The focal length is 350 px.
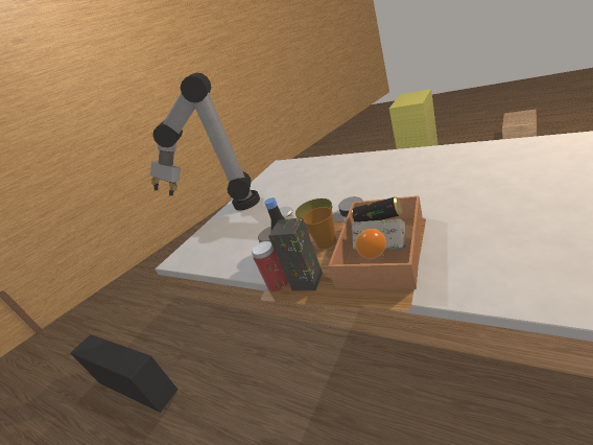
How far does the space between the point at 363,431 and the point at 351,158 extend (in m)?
1.156

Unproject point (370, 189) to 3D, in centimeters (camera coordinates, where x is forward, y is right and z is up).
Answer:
(127.6, 27.3, 12.1)

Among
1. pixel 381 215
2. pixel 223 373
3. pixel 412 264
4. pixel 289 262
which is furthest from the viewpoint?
pixel 223 373

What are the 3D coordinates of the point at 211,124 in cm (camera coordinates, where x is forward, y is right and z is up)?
(130.5, -31.4, 36.4)

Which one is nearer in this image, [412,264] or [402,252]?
[412,264]

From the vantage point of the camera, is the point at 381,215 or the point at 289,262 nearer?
the point at 289,262

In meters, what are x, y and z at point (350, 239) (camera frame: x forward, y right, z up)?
(1.016, 0.158, -0.050)

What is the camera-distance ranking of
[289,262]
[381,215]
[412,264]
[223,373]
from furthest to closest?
[223,373], [381,215], [289,262], [412,264]

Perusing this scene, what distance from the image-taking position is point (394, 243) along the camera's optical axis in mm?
885

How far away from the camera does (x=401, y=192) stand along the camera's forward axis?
3.899ft

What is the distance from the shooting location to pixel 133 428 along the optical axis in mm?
1814

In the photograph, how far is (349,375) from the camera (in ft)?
5.466

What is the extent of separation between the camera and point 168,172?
4.617ft

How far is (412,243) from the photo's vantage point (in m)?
0.830

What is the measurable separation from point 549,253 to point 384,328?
1.163 meters

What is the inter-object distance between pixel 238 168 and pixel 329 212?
525 millimetres

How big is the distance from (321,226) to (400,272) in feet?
0.934

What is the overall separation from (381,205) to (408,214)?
147mm

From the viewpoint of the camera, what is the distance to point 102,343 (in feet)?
6.537

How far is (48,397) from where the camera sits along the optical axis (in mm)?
2203

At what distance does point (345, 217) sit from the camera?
3.832 ft

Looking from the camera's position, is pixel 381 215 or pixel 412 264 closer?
pixel 412 264

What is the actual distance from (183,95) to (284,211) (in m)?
0.572
